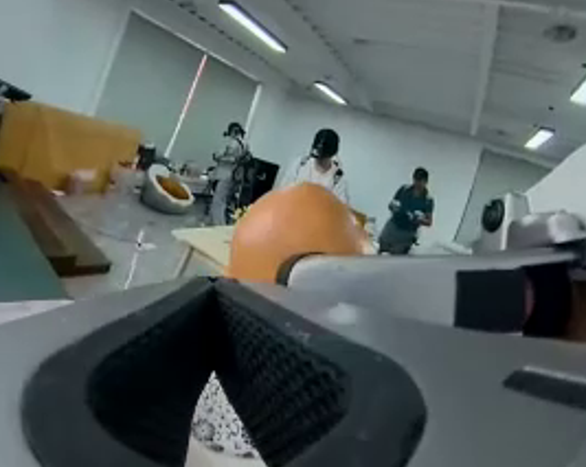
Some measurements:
Query: I need to know which is nearer the camera, the spot at 137,101 or the spot at 134,262.
Result: The spot at 134,262.
Query: I need to know which is nearer the camera, the spot at 464,33 or the spot at 396,147.
Result: The spot at 464,33.
Query: I need to know which is nearer the camera, the spot at 178,42 or the spot at 468,204.
Result: The spot at 178,42.
